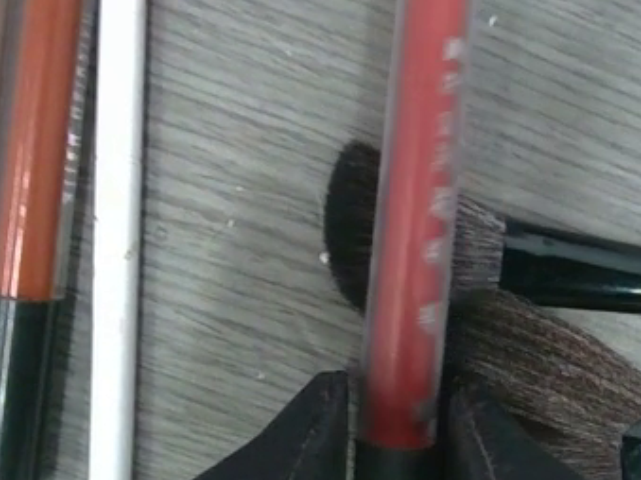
From the camera, how far is the spot at <515, 167>? Tell me briefly. It's roughly 152 millimeters from the lens.
Measured from the camera, is the spot at <159, 274> farther than the spot at <392, 222>? yes
How far apart are the spot at <150, 23> and the spot at <392, 222> in real space, point to point? Tell me briefly. It comes to 61 millimeters.
How much distance lies between the spot at <159, 274> and the spot at <515, 167>, point to point? Tell me briefly. They're about 70 millimeters apart.
the camera and the spot at <44, 469> less than 360 millimeters apart? yes
How far does the spot at <237, 68> sit from the spot at <44, 469>? Tell me briefly. My estimate is 84 millimeters.
What distance separates the spot at <150, 23> from the camera? Tell me briefly. Maybe 156 millimeters.
